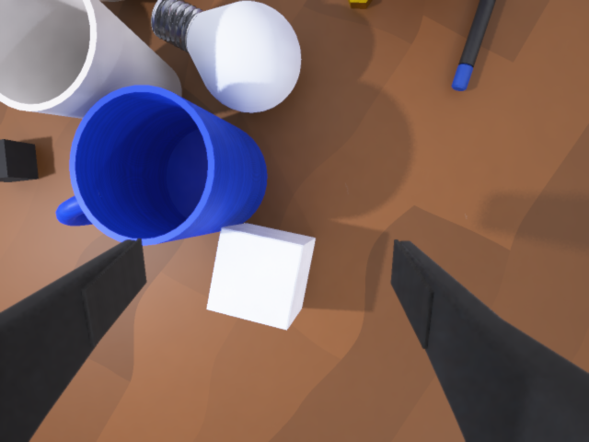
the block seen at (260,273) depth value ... 0.220 m
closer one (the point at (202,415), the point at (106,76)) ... The point at (106,76)
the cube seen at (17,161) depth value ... 0.282 m
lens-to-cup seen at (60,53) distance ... 0.228 m
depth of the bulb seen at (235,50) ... 0.205 m
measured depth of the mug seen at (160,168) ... 0.266 m
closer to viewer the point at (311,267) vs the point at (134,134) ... The point at (134,134)
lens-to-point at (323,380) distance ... 0.264 m
